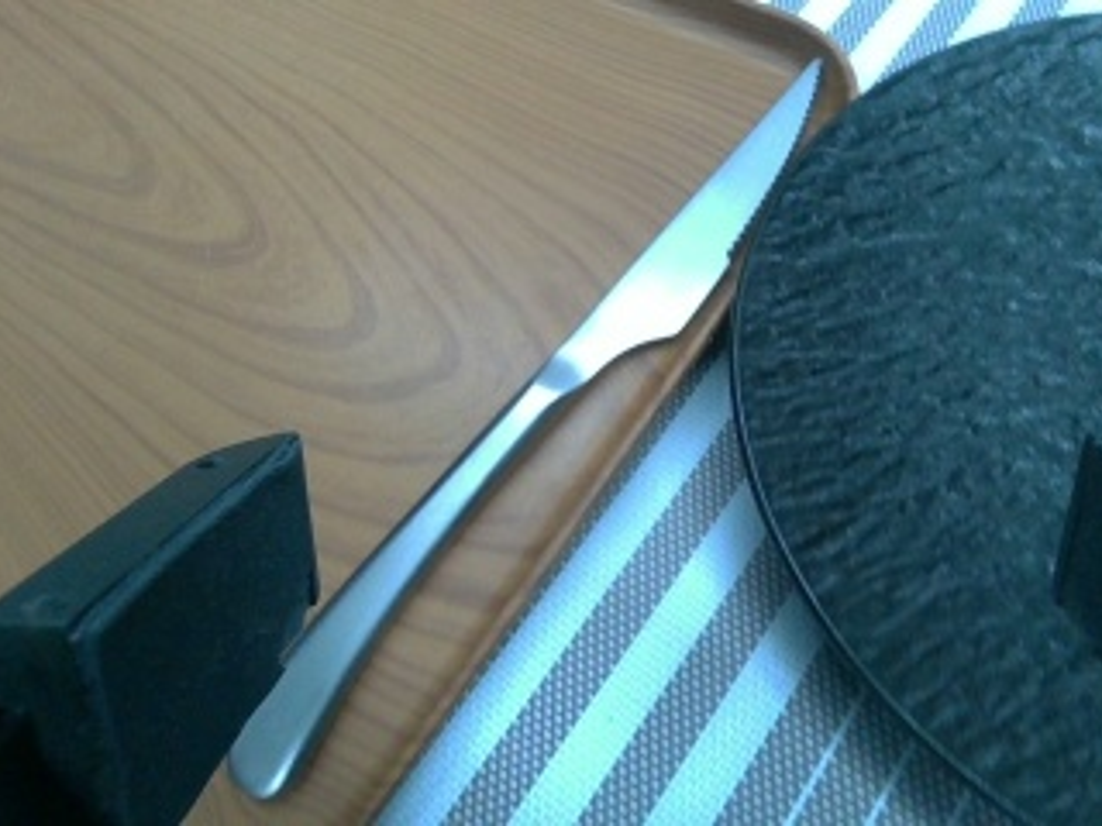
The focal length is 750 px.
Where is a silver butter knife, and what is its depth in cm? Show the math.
Pixel: (656, 297)
Opposite edges: (235, 776), (808, 115)
Size in the image = √((808 - 235)² + (776 - 115)²) = 875 px
True size ≈ 21.5 cm
Depth = focal length · true size / size in the image = 750 · 21.5 / 875 = 18.4 cm
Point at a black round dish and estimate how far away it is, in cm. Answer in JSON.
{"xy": [1045, 259], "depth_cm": 18.1}
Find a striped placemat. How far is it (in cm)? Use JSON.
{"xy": [666, 707], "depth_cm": 16.1}
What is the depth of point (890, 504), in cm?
15.6
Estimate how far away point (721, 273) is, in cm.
19.6
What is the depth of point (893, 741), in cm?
15.5
